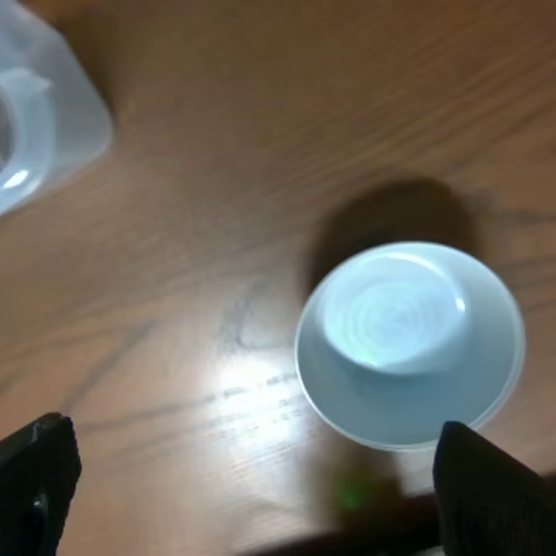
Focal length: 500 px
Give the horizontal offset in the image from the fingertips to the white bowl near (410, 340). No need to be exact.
right 10 cm
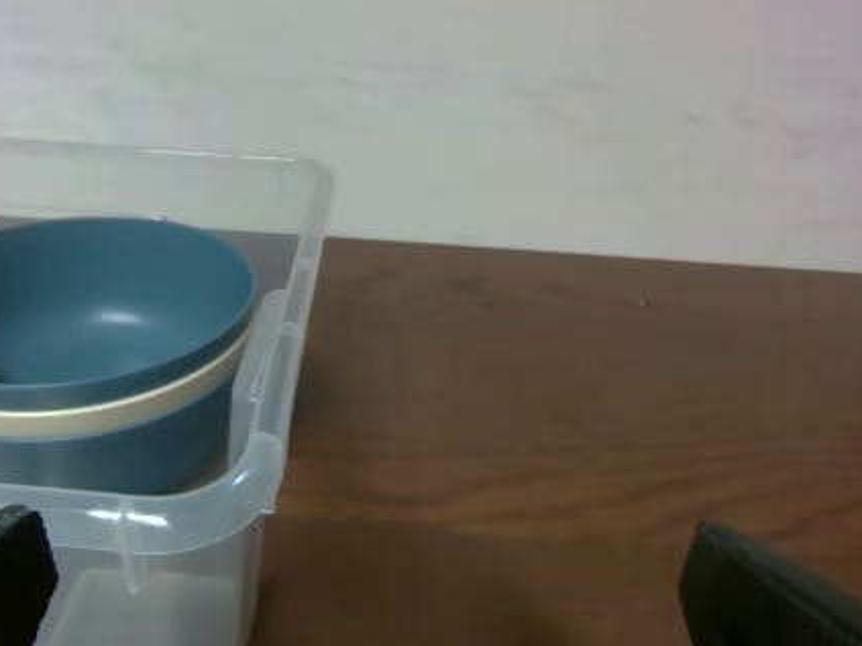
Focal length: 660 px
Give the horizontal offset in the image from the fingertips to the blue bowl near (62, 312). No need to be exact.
left 17 cm
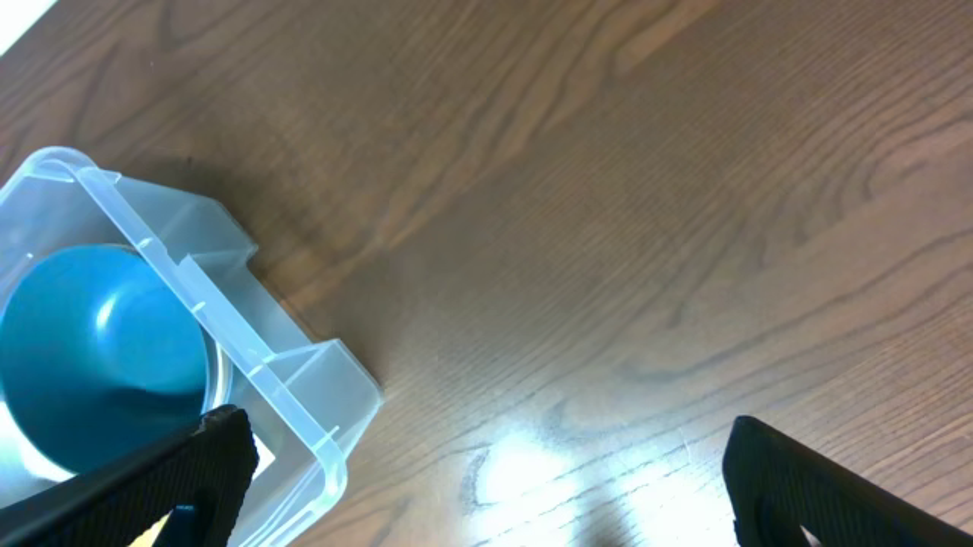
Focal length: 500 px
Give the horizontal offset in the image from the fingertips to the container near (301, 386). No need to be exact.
left 12 cm
